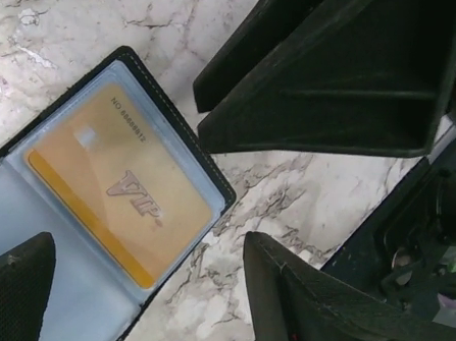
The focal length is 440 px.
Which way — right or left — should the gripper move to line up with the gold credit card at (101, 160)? Left
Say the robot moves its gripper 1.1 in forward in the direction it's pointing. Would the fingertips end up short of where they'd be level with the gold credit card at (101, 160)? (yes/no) Yes
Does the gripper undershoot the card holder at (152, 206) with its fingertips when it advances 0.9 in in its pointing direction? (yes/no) Yes
